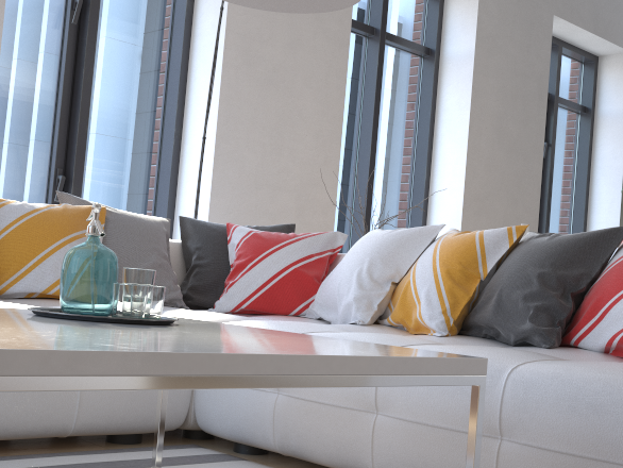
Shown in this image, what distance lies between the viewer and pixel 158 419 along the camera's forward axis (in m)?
2.59

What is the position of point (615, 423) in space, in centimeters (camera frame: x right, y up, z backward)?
(66, -41, -201)

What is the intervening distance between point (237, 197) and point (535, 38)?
332 centimetres

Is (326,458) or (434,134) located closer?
(326,458)

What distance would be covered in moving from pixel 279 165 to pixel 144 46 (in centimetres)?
107

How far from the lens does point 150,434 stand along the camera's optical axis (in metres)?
3.33

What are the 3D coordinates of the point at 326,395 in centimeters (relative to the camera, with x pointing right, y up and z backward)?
(4, -46, -267)

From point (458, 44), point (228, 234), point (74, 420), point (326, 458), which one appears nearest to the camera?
point (326, 458)

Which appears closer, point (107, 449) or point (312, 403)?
point (312, 403)

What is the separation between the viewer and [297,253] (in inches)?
154

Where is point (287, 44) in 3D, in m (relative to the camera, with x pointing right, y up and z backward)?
(-0.14, 1.17, -5.82)

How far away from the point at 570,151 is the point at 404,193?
2.38 metres

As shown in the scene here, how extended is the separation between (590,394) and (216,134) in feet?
12.2

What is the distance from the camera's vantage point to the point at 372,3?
6.96 meters

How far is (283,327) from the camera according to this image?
3.01 m

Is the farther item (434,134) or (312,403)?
(434,134)

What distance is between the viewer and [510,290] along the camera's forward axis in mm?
2989

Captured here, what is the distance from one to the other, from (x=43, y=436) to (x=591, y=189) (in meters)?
6.97

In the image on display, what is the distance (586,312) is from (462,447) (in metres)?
0.75

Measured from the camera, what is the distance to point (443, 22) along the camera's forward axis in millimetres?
7333

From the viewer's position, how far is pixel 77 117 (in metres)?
5.28

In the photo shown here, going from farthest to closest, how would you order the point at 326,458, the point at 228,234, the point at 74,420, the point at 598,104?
the point at 598,104, the point at 228,234, the point at 74,420, the point at 326,458

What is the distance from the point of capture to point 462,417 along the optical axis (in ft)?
7.58
